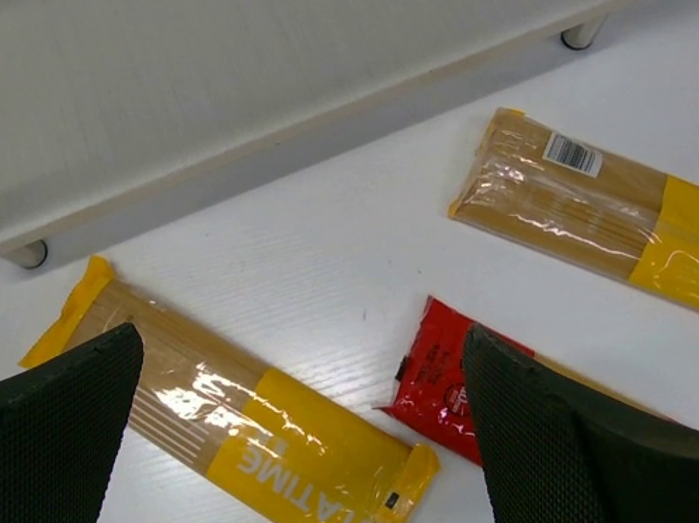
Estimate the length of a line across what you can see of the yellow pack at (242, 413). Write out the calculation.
True span ≈ 8.1 cm
Edges: (202, 474), (273, 368)
Span in the image = √((273 - 202)² + (474 - 368)²) = 128 px
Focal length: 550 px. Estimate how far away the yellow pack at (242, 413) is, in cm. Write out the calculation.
Distance = focal length × true span / span in the image = 550 × 8.1 / 128 = 34.8 cm
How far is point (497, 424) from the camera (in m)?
0.118
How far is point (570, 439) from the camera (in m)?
0.081
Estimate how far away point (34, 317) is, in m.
0.411
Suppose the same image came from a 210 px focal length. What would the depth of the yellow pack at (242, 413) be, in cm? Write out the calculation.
Distance = focal length × true span / span in the image = 210 × 8.1 / 128 = 13.3 cm
